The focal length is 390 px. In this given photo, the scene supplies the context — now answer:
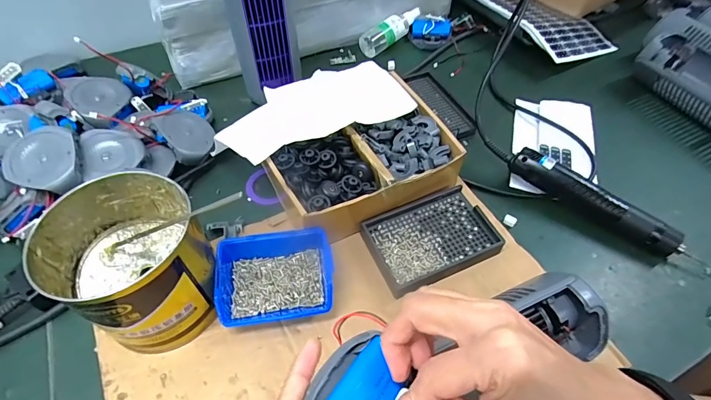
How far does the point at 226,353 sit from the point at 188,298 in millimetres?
70

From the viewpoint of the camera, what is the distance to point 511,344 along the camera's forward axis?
182 mm

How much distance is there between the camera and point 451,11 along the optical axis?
29.47 inches

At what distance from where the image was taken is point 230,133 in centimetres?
45.1

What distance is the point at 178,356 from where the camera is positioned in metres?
0.366

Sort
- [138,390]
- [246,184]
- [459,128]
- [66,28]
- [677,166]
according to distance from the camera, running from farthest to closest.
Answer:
[66,28] > [677,166] > [459,128] > [246,184] > [138,390]

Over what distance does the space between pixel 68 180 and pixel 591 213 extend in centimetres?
59.4

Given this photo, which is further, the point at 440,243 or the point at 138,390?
the point at 440,243

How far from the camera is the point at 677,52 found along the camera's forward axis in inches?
23.70

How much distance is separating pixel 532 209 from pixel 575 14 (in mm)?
471

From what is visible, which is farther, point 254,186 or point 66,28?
point 66,28

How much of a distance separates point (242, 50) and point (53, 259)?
0.330m

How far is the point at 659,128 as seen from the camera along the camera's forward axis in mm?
609

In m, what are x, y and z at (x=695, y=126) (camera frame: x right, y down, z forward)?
(0.503, -0.108, 0.575)

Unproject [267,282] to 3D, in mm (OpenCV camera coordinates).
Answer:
(-91, 86, 402)

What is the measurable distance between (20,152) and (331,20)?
46.0 cm

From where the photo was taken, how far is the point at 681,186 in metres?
0.624

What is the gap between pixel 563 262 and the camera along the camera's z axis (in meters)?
0.448

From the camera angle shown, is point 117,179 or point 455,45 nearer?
point 117,179

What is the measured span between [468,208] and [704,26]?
55.0 cm

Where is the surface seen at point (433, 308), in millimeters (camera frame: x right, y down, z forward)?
(43, 59, 211)

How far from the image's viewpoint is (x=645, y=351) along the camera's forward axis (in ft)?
1.267

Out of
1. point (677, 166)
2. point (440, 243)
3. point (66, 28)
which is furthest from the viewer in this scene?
point (66, 28)
